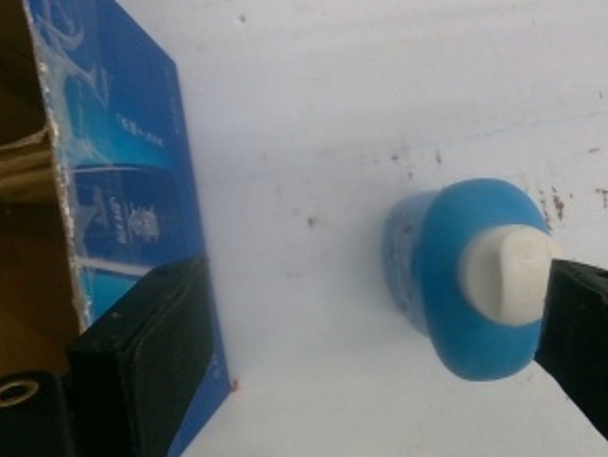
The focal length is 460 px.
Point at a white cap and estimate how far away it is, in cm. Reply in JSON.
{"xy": [506, 271], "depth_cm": 13.7}
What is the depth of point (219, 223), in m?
0.335
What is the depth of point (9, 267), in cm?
26.1
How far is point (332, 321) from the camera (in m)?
0.338
